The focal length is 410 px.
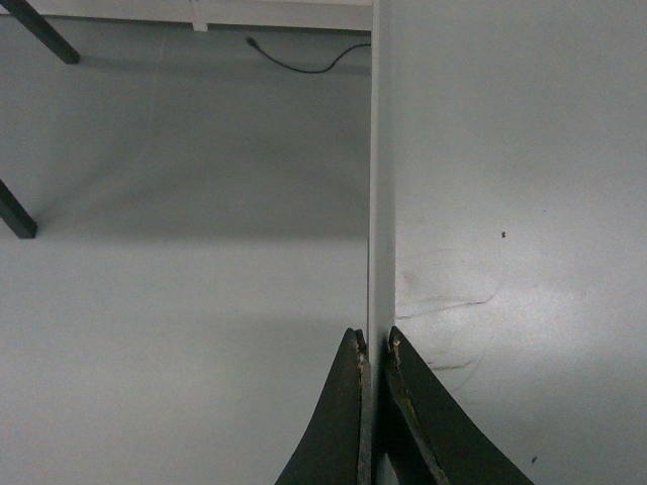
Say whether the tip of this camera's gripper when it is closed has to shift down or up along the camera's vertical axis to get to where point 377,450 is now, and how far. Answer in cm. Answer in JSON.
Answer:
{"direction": "down", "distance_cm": 2.1}

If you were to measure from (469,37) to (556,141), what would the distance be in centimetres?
4.5

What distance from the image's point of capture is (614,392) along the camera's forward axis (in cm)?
10.6

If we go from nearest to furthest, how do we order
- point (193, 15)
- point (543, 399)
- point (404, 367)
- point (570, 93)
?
point (404, 367)
point (543, 399)
point (570, 93)
point (193, 15)

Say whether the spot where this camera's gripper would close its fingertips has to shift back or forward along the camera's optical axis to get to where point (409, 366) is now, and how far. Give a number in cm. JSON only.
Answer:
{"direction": "back", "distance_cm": 2.0}

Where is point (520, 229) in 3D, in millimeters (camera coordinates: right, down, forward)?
(54, -6, 118)

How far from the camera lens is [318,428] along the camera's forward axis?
6.8cm

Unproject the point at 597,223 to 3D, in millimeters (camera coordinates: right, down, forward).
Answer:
(79, -8, 121)

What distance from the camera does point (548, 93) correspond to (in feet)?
0.430

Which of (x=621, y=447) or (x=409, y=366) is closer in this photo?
(x=409, y=366)

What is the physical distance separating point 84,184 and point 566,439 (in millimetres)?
1185

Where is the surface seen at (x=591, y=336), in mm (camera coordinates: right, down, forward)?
(71, 24, 111)

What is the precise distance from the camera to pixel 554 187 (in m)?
0.123

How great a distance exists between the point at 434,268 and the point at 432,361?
0.079ft

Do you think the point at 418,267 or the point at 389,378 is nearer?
the point at 389,378

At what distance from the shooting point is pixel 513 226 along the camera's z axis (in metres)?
0.118

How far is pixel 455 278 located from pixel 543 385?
0.116 feet

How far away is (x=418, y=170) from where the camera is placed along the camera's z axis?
122mm

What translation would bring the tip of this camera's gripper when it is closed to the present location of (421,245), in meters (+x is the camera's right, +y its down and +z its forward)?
(0.016, -0.024, 0.012)

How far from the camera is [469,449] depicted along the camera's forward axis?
0.063 metres

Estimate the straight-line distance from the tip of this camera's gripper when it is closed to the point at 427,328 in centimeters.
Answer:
1.6

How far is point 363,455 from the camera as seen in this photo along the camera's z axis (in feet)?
0.248

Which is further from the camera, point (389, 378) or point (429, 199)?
point (429, 199)

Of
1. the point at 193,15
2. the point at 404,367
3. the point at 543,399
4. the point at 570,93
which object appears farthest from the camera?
the point at 193,15

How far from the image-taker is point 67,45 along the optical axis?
3.656ft

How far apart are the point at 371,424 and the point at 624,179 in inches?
4.37
